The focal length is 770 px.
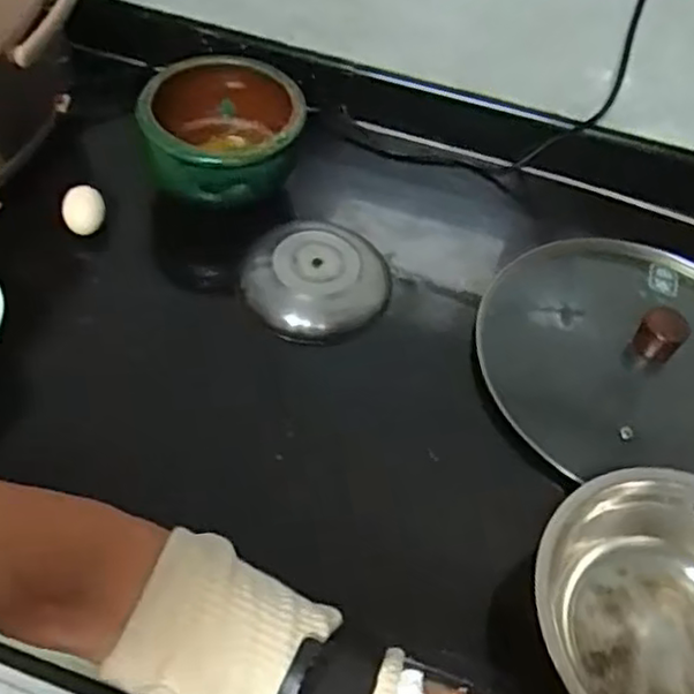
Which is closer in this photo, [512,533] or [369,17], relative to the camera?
[512,533]

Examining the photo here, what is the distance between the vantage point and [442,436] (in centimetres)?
65.3

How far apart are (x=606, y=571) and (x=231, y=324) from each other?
0.389m

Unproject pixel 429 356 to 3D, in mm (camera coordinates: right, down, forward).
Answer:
(75, 9, 705)

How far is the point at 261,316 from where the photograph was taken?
73.5cm

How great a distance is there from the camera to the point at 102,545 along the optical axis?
1.059ft

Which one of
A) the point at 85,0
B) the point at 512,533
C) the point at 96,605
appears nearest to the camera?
the point at 96,605

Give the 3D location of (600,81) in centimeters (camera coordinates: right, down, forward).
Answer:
(26.4, -27.8, 79.7)

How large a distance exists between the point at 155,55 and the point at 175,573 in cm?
75.5

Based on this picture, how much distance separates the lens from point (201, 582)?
13.18 inches

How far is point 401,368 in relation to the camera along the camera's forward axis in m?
0.699

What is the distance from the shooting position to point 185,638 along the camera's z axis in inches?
13.02

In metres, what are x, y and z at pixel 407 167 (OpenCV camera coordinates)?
(0.072, -0.214, 0.908)

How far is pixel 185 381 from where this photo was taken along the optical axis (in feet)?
2.312

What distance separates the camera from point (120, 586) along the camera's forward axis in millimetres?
323

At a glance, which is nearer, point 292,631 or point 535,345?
point 292,631

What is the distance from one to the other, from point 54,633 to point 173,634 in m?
0.050

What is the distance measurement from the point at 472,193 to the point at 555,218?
10.1cm

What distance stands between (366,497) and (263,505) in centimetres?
8.6

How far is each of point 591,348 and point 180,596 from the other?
54.9 cm

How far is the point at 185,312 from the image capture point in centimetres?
74.9

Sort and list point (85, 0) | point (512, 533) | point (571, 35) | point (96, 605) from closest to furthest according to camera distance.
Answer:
point (96, 605)
point (512, 533)
point (571, 35)
point (85, 0)

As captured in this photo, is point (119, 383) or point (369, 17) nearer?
point (119, 383)
